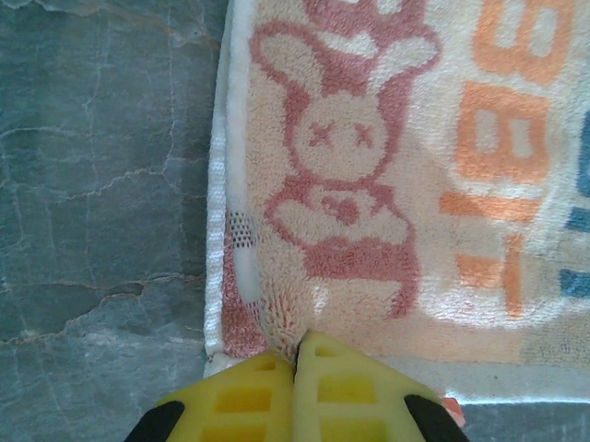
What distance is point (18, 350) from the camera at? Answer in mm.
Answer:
It's about 109 mm away.
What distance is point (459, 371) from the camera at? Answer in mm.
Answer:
It's about 138 mm away.
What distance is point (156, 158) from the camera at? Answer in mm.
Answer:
It's about 110 mm away.
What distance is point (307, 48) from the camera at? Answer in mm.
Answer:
It's about 112 mm away.
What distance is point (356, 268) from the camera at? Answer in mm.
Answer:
It's about 123 mm away.
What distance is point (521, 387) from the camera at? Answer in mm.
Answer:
It's about 143 mm away.
